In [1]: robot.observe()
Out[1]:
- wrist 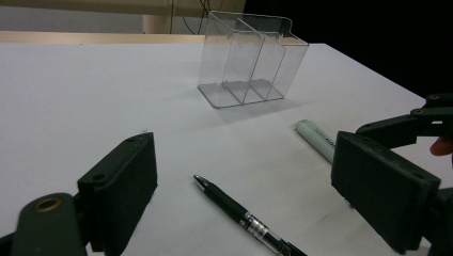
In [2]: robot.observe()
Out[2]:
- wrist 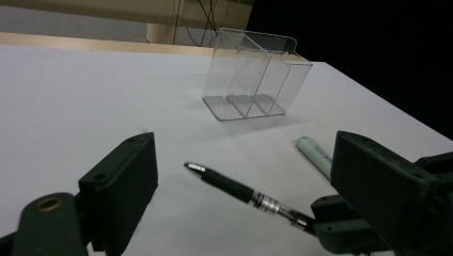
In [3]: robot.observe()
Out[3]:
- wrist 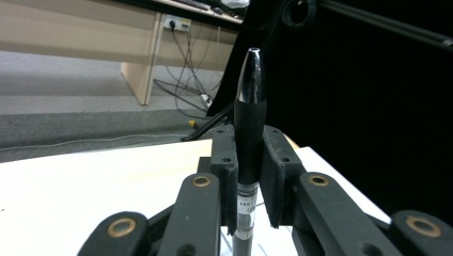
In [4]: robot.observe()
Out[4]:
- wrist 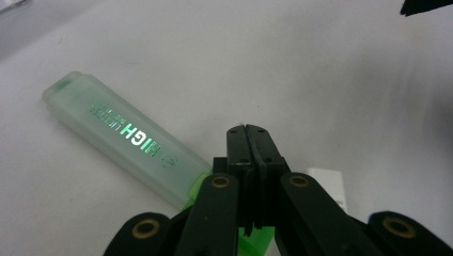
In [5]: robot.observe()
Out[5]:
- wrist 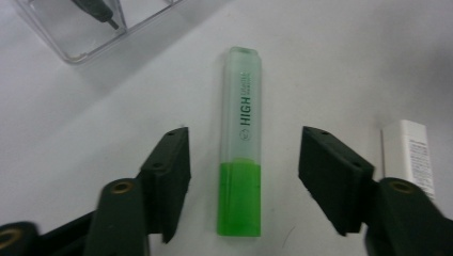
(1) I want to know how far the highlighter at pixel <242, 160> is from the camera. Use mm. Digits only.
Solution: 136
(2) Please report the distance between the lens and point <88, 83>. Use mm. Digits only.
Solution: 146
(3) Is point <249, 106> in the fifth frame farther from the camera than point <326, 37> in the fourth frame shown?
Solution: nope
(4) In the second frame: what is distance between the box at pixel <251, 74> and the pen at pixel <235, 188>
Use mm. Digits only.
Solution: 153
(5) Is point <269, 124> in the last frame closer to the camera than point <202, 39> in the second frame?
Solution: yep
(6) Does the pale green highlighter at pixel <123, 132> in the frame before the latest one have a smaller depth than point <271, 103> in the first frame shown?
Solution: yep
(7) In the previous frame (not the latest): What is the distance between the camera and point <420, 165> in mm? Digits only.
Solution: 152
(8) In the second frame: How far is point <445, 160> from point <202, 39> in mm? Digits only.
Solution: 2054
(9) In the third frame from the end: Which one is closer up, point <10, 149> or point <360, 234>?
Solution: point <360, 234>
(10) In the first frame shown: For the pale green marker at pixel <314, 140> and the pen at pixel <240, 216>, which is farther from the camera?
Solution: pale green marker
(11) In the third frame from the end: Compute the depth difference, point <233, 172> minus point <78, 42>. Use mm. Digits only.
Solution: -1220
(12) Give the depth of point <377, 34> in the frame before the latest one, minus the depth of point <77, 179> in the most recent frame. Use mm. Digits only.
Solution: 73
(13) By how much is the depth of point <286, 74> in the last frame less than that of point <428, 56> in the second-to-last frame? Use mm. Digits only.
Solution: 27
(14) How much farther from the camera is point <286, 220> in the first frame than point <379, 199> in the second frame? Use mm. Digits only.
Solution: 128
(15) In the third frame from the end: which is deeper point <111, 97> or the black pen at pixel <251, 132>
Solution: point <111, 97>
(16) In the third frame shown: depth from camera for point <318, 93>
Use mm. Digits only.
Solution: 1218
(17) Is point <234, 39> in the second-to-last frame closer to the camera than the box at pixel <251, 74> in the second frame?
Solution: yep
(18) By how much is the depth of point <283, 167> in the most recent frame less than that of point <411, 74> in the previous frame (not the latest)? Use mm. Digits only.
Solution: 36
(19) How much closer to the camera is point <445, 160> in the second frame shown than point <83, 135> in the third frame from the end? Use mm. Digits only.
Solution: 1236
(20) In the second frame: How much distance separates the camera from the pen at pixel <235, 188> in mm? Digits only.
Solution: 165
